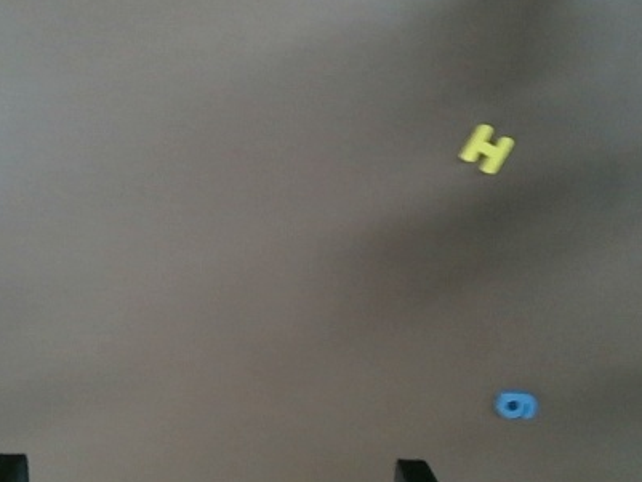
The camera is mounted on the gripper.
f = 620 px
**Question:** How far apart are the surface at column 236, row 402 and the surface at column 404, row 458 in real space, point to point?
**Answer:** 16.3 cm.

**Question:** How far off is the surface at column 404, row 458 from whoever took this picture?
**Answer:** 56.8 cm.

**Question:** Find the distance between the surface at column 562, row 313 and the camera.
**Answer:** 56.5 cm.

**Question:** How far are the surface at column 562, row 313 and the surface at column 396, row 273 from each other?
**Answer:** 15.5 cm.

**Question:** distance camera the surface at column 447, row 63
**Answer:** 50.3 cm.

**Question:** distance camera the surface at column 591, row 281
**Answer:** 56.2 cm.

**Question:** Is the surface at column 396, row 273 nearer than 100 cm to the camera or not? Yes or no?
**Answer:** Yes.

